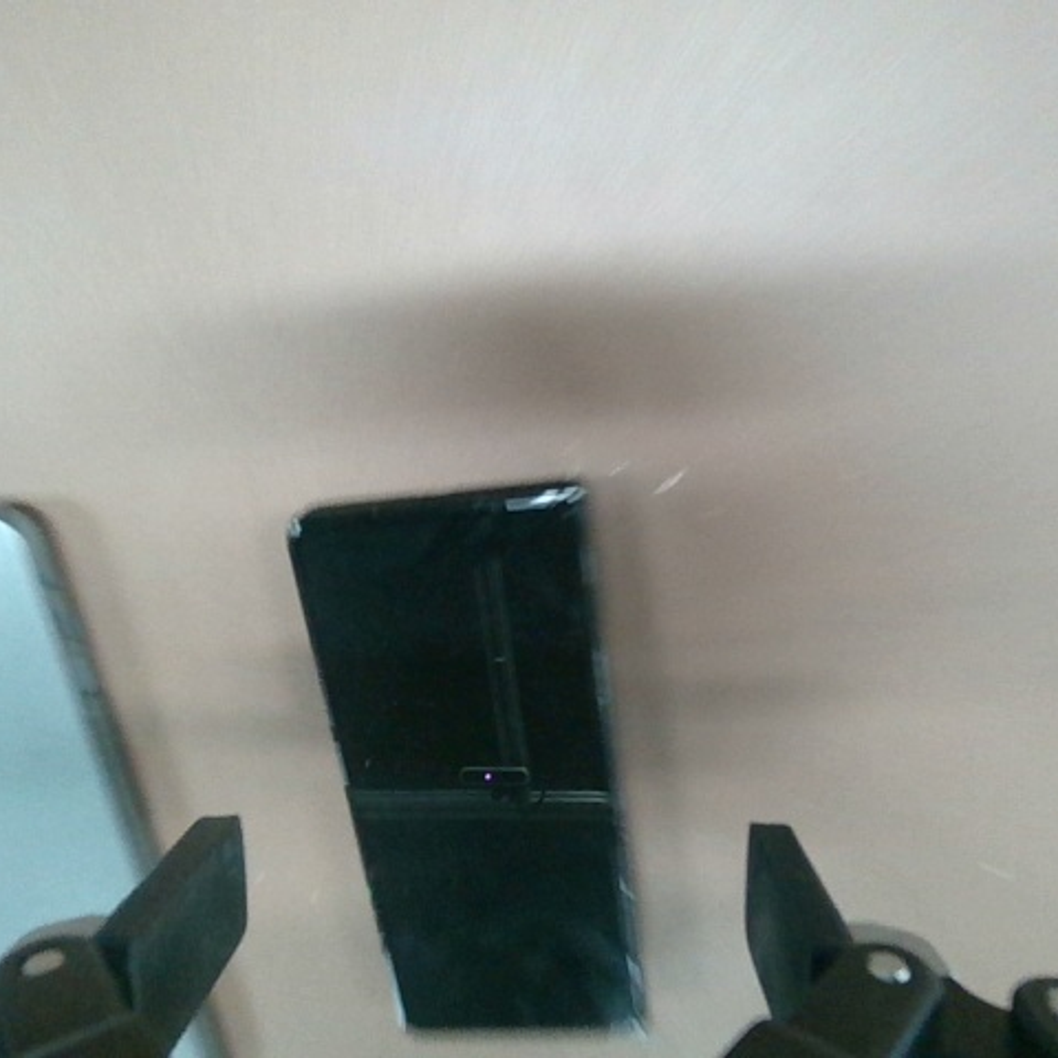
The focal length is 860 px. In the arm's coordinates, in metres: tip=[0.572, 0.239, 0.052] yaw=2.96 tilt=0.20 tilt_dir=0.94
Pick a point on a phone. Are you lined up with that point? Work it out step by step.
Phone: at (477, 750)
Where the gripper would land: (531, 721)
Offset right in the image ~ -0.013 m
Offset up in the image ~ -0.010 m
Image right, in the arm's axes = (cos(yaw), sin(yaw)) = (cos(2.96), sin(2.96)) = (-0.984, 0.181)
Image up, in the arm's axes = (-sin(yaw), cos(yaw)) = (-0.181, -0.984)
Move = offset right * image right + offset up * image up = -0.013 * (-0.984, 0.181) + (-0.010) * (-0.181, -0.984) = (0.015, 0.007) m
Goal = tip + move = (0.572, 0.239) + (0.015, 0.007) = (0.587, 0.246) m
Length of the move = sqrt(0.015**2 + 0.007**2) = 0.017 m
Lined up (within 0.02 m)? 0.017 < 0.02, so yes
